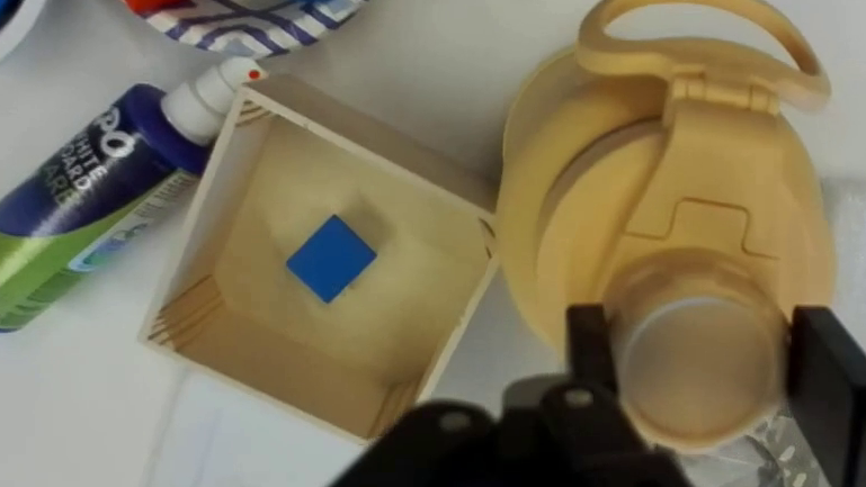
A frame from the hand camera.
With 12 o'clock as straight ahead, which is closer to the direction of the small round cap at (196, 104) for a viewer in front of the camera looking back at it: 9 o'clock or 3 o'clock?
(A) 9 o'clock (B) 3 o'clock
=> (B) 3 o'clock
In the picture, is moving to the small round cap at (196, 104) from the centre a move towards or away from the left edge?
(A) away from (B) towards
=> (B) towards
